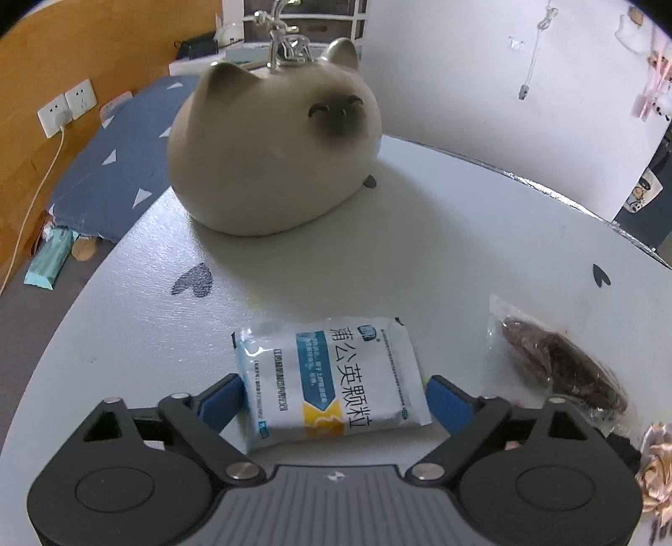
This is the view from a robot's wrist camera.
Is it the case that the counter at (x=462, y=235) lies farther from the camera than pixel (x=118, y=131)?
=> no
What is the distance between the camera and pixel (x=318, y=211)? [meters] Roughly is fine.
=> 0.22 meters
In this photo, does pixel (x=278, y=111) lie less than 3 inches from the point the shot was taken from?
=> no
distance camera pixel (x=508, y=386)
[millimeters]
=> 168 millimeters
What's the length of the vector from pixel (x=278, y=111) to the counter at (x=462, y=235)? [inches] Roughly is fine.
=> 7 inches
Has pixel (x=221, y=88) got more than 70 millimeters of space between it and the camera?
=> yes
